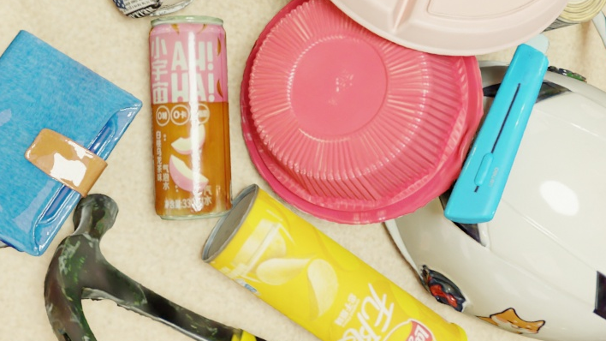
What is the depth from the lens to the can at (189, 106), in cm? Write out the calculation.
Opposite edges: (186, 16), (193, 218)
Real span parallel to the image plane ≈ 15.1 cm
Apparent span = √((193 − 186)² + (218 − 16)²) = 202 px
Focal length ≈ 790 px
Distance = focal length × real span / apparent span = 790 × 15.1 / 202 = 59.1 cm
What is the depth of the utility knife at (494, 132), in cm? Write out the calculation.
Opposite edges: (544, 36), (463, 223)
Real span parallel to the image plane ≈ 14.7 cm
Apparent span = √((544 − 463)² + (223 − 36)²) = 204 px
Distance = focal length × real span / apparent span = 790 × 14.7 / 204 = 56.9 cm
